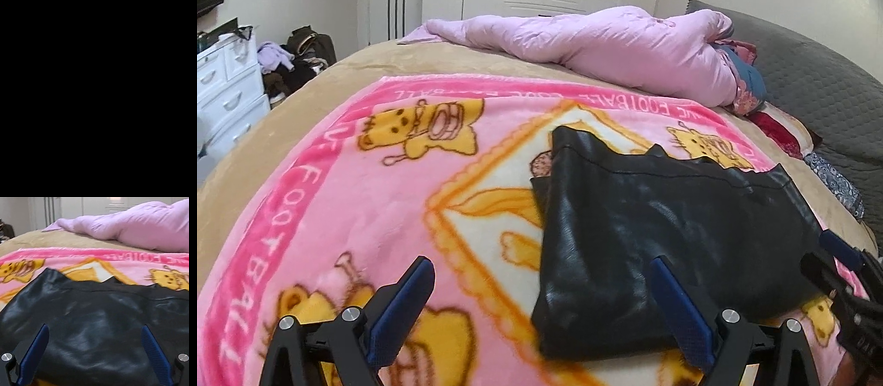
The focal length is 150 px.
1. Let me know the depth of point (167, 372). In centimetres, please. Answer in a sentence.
From the viewpoint of this photo, point (167, 372) is 6 centimeters away.
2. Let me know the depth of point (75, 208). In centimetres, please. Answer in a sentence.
From the viewpoint of this photo, point (75, 208) is 237 centimeters away.
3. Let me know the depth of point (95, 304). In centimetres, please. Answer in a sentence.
From the viewpoint of this photo, point (95, 304) is 28 centimeters away.
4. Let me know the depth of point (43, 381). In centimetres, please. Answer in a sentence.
From the viewpoint of this photo, point (43, 381) is 18 centimeters away.
